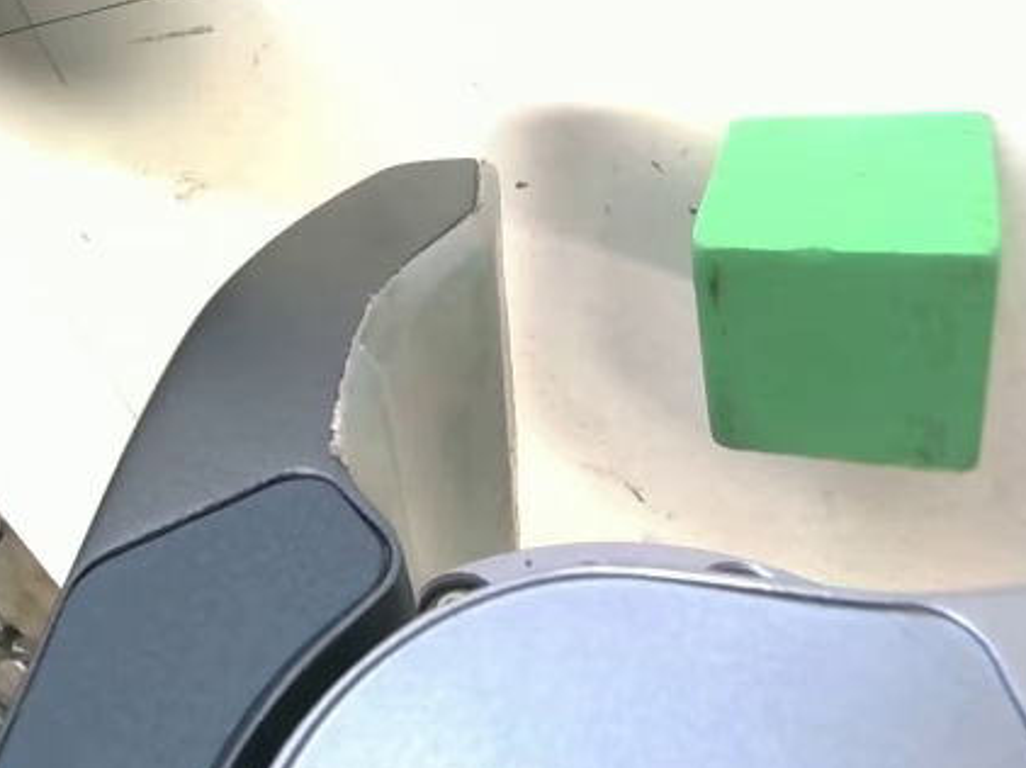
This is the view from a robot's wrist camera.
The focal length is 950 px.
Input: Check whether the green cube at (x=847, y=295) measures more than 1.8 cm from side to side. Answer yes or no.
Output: Yes.
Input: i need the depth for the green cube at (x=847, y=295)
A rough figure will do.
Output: About 5 in from the camera.
